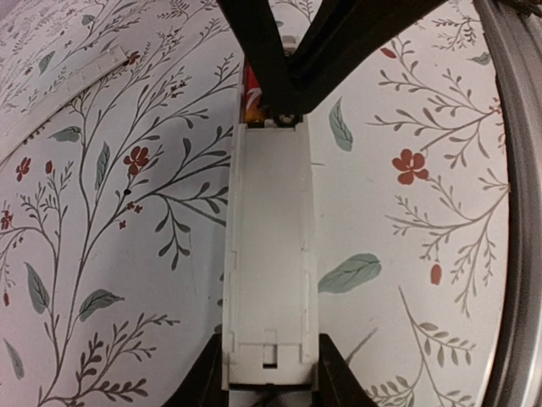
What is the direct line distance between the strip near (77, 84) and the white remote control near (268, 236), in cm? approx 18 cm
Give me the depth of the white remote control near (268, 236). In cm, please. The white remote control near (268, 236) sits about 9 cm away.
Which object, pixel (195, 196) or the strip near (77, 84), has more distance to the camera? That would be the strip near (77, 84).
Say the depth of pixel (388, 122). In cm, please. Close to 13 cm.
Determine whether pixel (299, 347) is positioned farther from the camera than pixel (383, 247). nope
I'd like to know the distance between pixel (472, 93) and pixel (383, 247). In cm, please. About 11 cm.
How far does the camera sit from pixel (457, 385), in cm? Pixel (457, 385) sits about 8 cm away.
